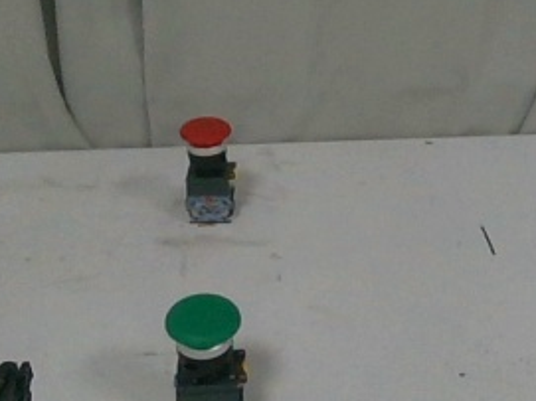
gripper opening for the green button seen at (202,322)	3.7 cm
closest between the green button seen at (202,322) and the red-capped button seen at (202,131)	The green button
